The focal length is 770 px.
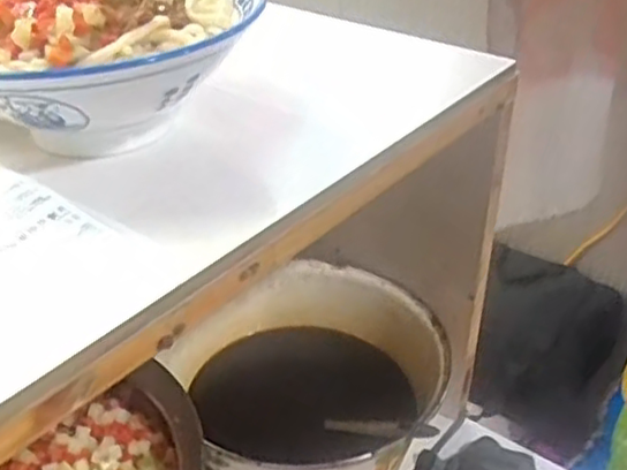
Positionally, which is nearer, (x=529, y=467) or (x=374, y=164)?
(x=374, y=164)

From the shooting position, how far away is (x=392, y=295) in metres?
0.679

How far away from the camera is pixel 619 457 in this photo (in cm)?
148.2

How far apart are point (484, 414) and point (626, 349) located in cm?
33.8

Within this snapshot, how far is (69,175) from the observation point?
16.14 inches

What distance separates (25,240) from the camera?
0.361m

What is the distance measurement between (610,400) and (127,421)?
52.24 inches

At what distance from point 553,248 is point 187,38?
1470 mm

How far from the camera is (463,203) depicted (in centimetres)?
57.8

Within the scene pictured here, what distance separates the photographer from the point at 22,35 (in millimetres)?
386

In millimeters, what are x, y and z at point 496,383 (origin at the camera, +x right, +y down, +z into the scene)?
(388, 315, 1652)

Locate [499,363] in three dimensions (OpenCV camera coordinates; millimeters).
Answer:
(386, 267, 1614)

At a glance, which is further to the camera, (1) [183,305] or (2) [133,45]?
(2) [133,45]

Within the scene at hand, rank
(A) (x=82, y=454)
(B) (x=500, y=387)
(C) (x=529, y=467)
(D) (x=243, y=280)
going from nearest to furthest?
(D) (x=243, y=280) → (A) (x=82, y=454) → (C) (x=529, y=467) → (B) (x=500, y=387)

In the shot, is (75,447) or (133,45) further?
(75,447)

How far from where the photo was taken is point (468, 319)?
634mm

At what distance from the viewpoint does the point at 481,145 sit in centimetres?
55.7

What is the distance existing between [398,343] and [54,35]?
1.318 feet

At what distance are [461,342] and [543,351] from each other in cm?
104.7

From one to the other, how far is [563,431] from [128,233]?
1541mm

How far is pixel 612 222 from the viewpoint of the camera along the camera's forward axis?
5.389 feet

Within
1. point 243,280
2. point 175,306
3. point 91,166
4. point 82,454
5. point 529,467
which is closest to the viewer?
point 175,306

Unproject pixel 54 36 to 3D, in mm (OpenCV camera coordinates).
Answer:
(-130, -100, 387)
